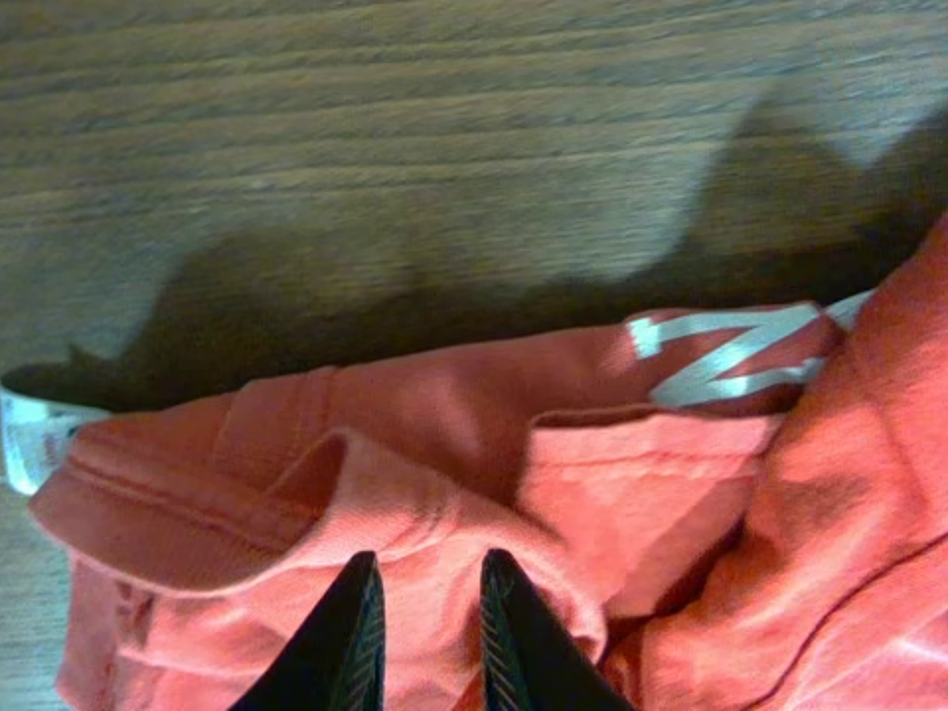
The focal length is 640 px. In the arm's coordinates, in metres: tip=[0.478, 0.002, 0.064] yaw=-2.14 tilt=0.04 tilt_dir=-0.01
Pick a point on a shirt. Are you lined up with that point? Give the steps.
Shirt: pixel (753, 492)
Spot straight below the gripper: (440, 407)
Offset right in the image ≈ 0.071 m
Offset up in the image ≈ -0.016 m
Image right, in the arm's axes = (cos(yaw), sin(yaw)) = (cos(-2.14), sin(-2.14)) = (-0.539, -0.842)
Image up, in the arm's axes = (-sin(yaw), cos(yaw)) = (0.842, -0.539)
Move = offset right × image right + offset up × image up = 0.071 × (-0.539, -0.842) + (-0.016) × (0.842, -0.539) = (-0.052, -0.051) m
Goal = tip + move = (0.478, 0.002) + (-0.052, -0.051) = (0.426, -0.049) m
Length of the move = √((-0.052)² + (-0.051)²) = 0.073 m
Lined up (within 0.02 m)? 0.073 ≥ 0.02, so no
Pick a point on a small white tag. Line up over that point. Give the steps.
Small white tag: pixel (38, 429)
Spot straight below the gripper: (440, 407)
Offset right in the image ≈ -0.102 m
Offset up in the image ≈ -0.014 m
Image right, in the arm's axes = (cos(yaw), sin(yaw)) = (cos(-2.14), sin(-2.14)) = (-0.539, -0.842)
Image up, in the arm's axes = (-sin(yaw), cos(yaw)) = (0.842, -0.539)
Move = offset right × image right + offset up × image up = -0.102 × (-0.539, -0.842) + (-0.014) × (0.842, -0.539) = (0.043, 0.093) m
Goal = tip + move = (0.478, 0.002) + (0.043, 0.093) = (0.521, 0.095) m
Length of the move = √(0.043² + 0.093²) = 0.102 m
Already lined up (within 0.02 m)? 0.102 ≥ 0.02, so no
